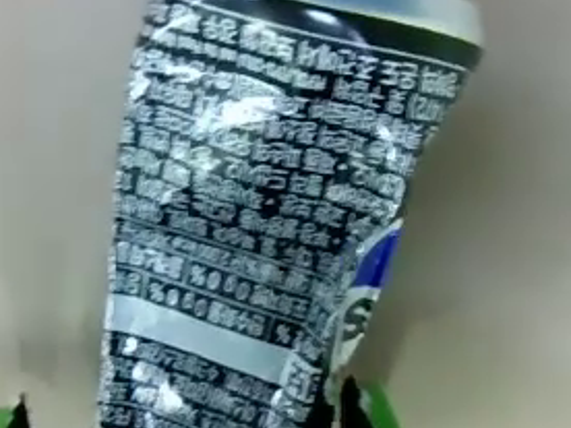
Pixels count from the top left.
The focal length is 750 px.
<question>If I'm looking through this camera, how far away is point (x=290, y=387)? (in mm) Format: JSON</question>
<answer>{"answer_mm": 115}</answer>
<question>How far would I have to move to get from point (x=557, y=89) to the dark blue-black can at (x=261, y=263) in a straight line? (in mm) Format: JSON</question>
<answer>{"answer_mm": 75}</answer>
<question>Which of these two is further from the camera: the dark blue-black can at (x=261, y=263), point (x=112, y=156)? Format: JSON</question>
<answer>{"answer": "point (x=112, y=156)"}</answer>
